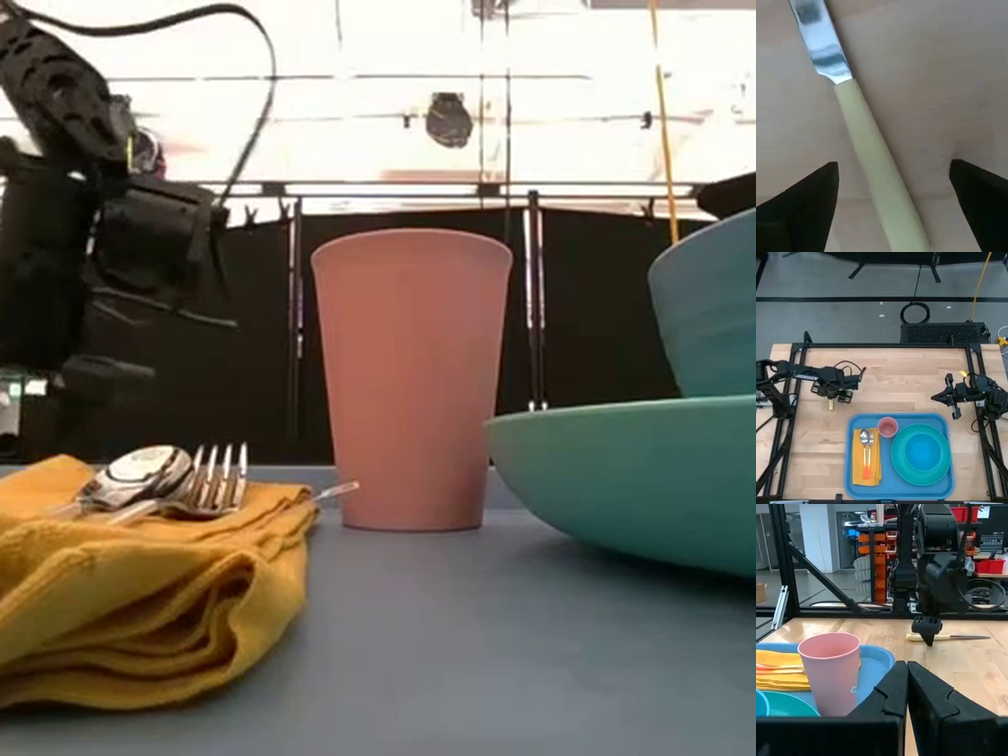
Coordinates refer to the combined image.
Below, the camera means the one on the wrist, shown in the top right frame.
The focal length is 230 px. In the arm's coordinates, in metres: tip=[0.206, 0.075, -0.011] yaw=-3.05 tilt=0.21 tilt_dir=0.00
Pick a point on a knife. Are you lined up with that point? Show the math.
Knife: at (864, 140)
Spot straight below the gripper: (894, 167)
Gap right in the picture ≈ -0.014 m
Gap up in the picture ≈ 0.014 m
Picture right, in the arm's axes = (cos(yaw), sin(yaw)) = (cos(-3.05), sin(-3.05)) = (-0.996, -0.091)
Picture up, in the arm's axes = (-sin(yaw), cos(yaw)) = (0.091, -0.996)
Move = gap right × picture right + gap up × picture up = -0.014 × (-0.996, -0.091) + 0.014 × (0.091, -0.996) = (0.015, -0.013) m
Goal = tip + move = (0.206, 0.075) + (0.015, -0.013) = (0.221, 0.062) m
Distance to move = √(0.015² + (-0.013)²) = 0.01985 m
Lined up (within 0.02 m)? 0.01985 < 0.02, so yes
